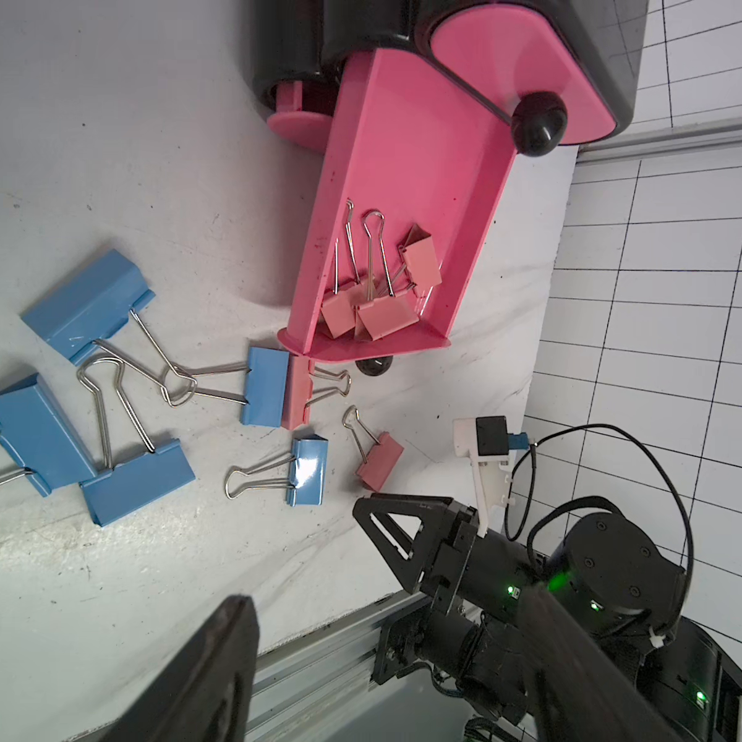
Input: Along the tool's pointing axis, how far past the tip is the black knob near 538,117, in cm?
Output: ~19.6 centimetres
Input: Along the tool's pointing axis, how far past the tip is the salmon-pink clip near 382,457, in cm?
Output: ~27.9 centimetres
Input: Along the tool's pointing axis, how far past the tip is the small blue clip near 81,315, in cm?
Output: ~12.5 centimetres
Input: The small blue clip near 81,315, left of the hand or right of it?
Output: Left
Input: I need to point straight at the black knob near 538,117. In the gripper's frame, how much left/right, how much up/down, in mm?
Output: Right: 90 millimetres, then up: 102 millimetres
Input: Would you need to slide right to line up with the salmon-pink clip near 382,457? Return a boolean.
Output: True
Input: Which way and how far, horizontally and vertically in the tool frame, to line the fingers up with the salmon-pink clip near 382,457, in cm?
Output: Right: 1.1 centimetres, then down: 17.6 centimetres
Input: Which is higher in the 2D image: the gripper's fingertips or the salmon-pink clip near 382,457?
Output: The salmon-pink clip near 382,457
